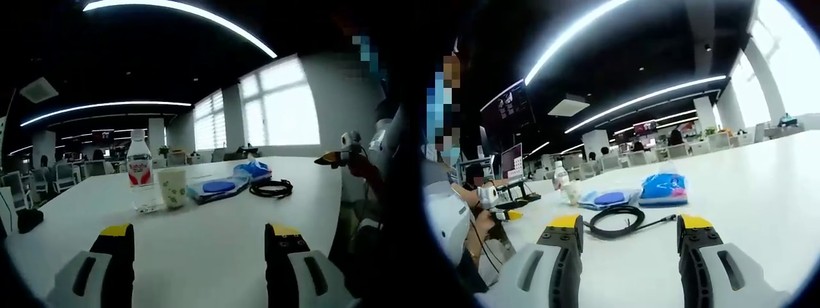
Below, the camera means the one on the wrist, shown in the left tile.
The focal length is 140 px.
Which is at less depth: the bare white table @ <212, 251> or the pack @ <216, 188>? The bare white table.
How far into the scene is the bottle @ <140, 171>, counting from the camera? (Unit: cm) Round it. Approximately 25 cm.
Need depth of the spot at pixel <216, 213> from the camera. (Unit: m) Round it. Approximately 0.27 m.
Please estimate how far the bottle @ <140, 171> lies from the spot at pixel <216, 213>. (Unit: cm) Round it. Approximately 18 cm.
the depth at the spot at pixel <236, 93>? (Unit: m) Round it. Approximately 3.14 m.
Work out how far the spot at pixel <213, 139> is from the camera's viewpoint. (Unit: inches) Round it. Approximately 166 in.
